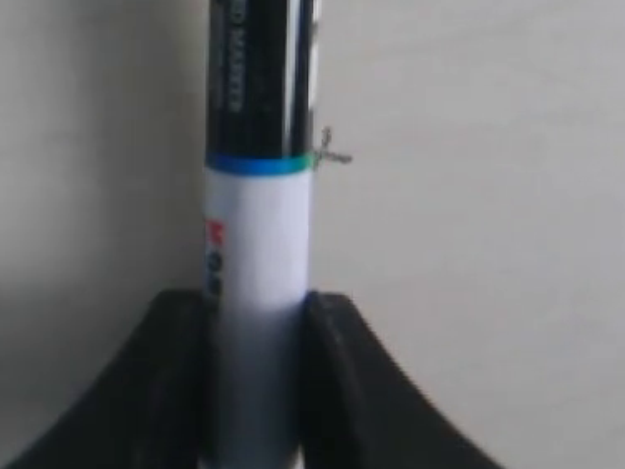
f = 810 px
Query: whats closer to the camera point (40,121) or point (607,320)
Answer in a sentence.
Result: Comparing point (40,121) with point (607,320), the nearer to the camera is point (40,121).
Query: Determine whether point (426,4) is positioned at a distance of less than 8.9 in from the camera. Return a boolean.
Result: true
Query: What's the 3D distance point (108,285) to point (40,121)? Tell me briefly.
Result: The distance separating point (108,285) and point (40,121) is roughly 1.1 in.
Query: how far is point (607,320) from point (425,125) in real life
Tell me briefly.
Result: The Euclidean distance from point (425,125) to point (607,320) measures 1.8 in.
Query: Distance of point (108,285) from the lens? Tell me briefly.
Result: The camera sees point (108,285) at a depth of 5.0 in.
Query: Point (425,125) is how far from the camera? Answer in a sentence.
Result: From where the picture was taken, point (425,125) is about 5.1 in away.
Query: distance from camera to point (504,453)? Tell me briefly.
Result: The depth at point (504,453) is 5.7 in.
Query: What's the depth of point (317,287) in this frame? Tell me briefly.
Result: Point (317,287) is at a depth of 5.2 in.
